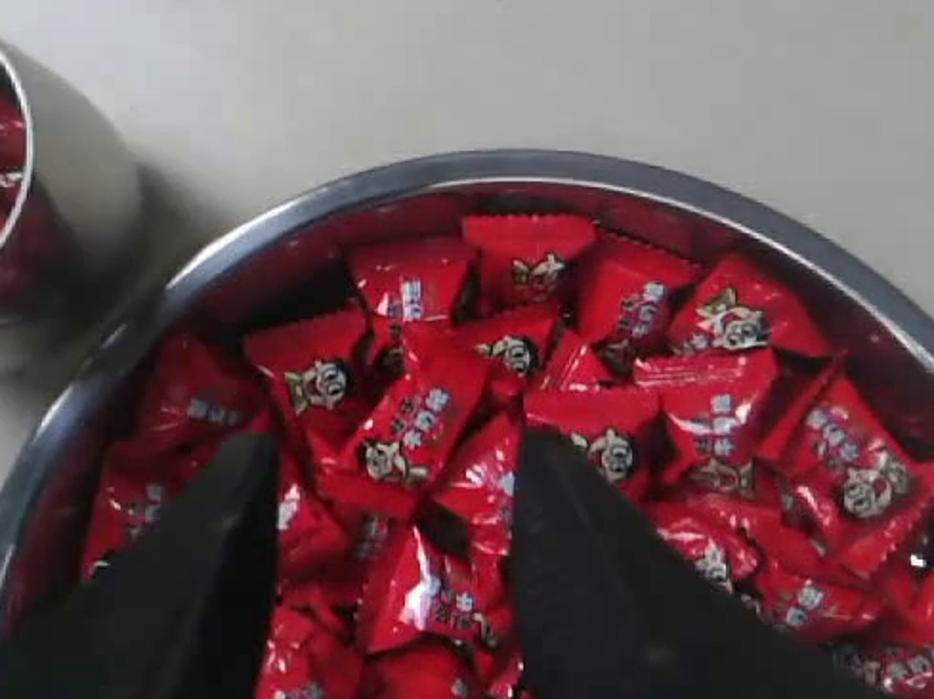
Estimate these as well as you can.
fingertips to the bowl near 275,270: 10 centimeters
range to the red candy near 530,251 from gripper tips: 10 centimeters
